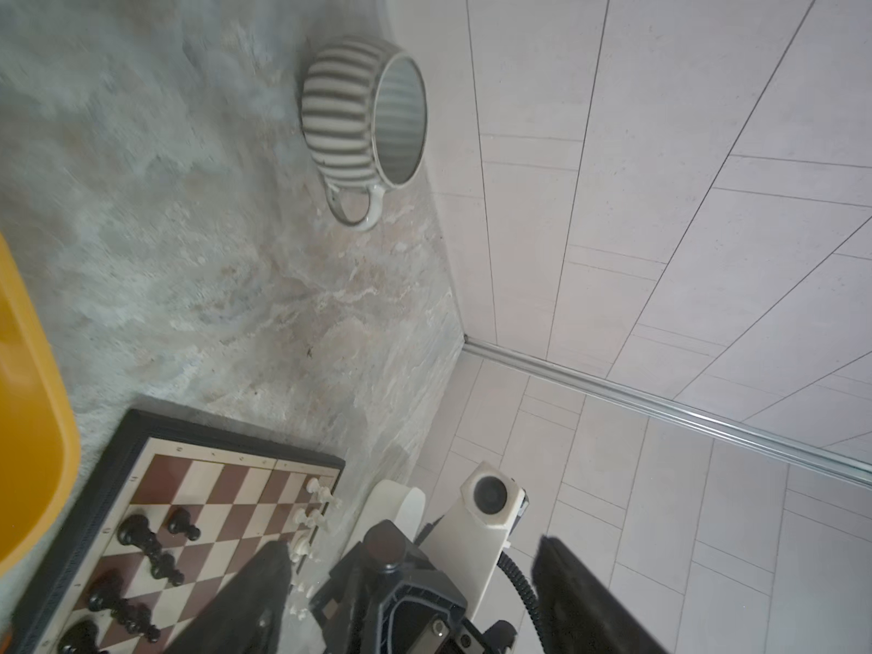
Input: Sorting the image centre and the black pawn seen at (x=177, y=525) by x ascending, which comes first, the object or the centre?
Output: the object
Input: After a horizontal flip of this photo, the gripper would be on which side of the black pawn seen at (x=177, y=525): left or right?
Output: left
Input: If one sentence says the board seen at (x=235, y=478) is not left of centre and another says the board seen at (x=235, y=478) is not right of centre, which sentence is correct, the second or the first?
Output: the second
Input: If a grasp were aimed at the exact centre of this view, on which side of the gripper would the board seen at (x=235, y=478) be, left or right?
Output: left
